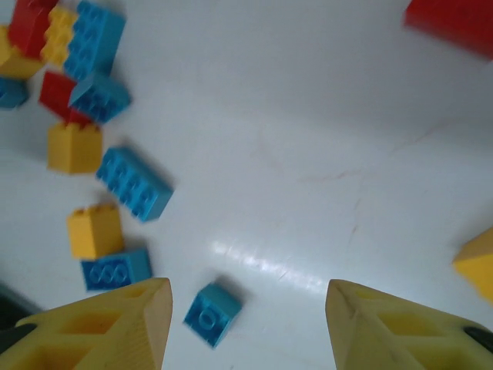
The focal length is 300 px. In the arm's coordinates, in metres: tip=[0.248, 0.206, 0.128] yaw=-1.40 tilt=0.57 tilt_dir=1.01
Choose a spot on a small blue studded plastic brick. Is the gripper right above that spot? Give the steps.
Small blue studded plastic brick: pixel (212, 312)
Spot straight below the gripper: (324, 221)
Offset right in the picture ≈ -0.074 m
Offset up in the picture ≈ -0.072 m
Picture right, in the arm's axes = (cos(yaw), sin(yaw)) = (cos(-1.40), sin(-1.40)) = (0.170, -0.985)
Picture up, in the arm's axes = (-sin(yaw), cos(yaw)) = (0.985, 0.170)
Move = offset right * picture right + offset up * picture up = -0.074 * (0.170, -0.985) + (-0.072) * (0.985, 0.170) = (-0.083, 0.061) m
Goal = tip + move = (0.248, 0.206) + (-0.083, 0.061) = (0.165, 0.267) m
Distance to move = sqrt((-0.083)^2 + 0.061^2) = 0.103 m
Lined up (within 0.02 m)? 0.103 >= 0.02, so no
